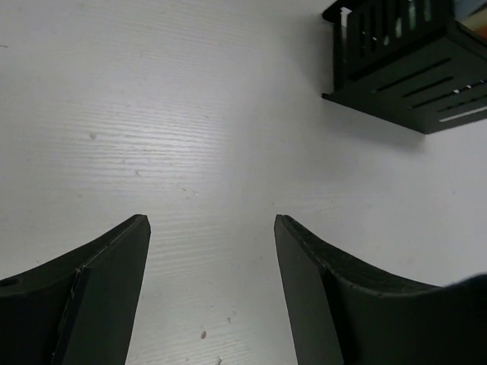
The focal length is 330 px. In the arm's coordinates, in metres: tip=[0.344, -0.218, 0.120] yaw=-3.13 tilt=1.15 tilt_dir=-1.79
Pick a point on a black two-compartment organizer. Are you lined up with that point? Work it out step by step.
Black two-compartment organizer: at (410, 65)
Where the gripper would land if lowered straight down: (150, 234)
Gap right in the picture: about 0.197 m
Gap up in the picture: about 0.145 m
Picture right, in the arm's axes = (cos(yaw), sin(yaw)) = (cos(-3.13), sin(-3.13)) = (-1.000, -0.012)
Picture up, in the arm's axes = (-sin(yaw), cos(yaw)) = (0.012, -1.000)
Move = gap right * picture right + gap up * picture up = 0.197 * (-1.000, -0.012) + 0.145 * (0.012, -1.000) = (-0.195, -0.147) m
New position = tip + move = (0.344, -0.218) + (-0.195, -0.147) = (0.149, -0.365) m
Length of the move = sqrt((-0.195)^2 + (-0.147)^2) = 0.244 m
Lined up (within 0.02 m)? 0.244 >= 0.02, so no
